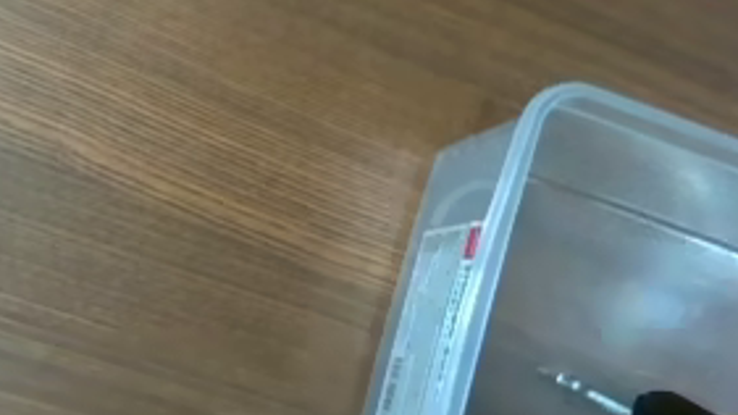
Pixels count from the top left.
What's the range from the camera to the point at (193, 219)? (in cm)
35.1

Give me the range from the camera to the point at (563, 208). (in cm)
40.9

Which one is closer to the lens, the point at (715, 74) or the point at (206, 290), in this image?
point at (206, 290)

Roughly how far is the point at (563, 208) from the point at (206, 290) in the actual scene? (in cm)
16.8

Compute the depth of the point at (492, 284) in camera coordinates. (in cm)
28.7

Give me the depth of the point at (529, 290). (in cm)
40.1

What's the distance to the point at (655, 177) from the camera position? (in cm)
37.7

